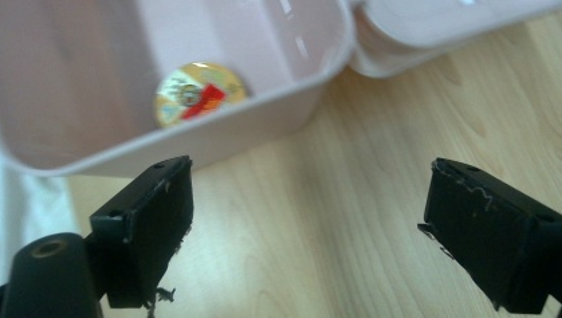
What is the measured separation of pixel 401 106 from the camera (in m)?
0.250

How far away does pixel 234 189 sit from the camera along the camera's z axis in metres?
0.242

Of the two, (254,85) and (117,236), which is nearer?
(117,236)

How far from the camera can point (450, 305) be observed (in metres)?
0.236

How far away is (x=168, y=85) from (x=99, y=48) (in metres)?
0.064

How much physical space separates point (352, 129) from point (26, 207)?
0.281 metres

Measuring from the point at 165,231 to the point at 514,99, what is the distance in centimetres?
30.0

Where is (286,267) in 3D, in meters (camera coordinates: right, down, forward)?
(0.004, 0.088, 0.236)

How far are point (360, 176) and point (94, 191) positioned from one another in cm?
22.1

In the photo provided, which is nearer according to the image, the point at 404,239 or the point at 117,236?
the point at 117,236

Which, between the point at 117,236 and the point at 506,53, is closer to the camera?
the point at 117,236

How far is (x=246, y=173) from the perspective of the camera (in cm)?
24.3

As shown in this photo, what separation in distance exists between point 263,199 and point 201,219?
0.053m

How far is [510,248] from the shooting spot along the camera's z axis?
0.066 meters

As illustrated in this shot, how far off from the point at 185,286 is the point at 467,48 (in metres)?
0.315

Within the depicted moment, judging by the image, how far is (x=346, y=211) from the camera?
24.1 centimetres

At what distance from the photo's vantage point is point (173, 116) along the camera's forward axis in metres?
0.224

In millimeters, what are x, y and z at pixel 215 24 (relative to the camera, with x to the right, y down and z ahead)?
(-57, -117, 252)

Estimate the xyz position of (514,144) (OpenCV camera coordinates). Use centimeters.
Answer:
(19.9, -1.3, 24.8)

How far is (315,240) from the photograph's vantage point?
23.9 cm

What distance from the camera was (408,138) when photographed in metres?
0.247
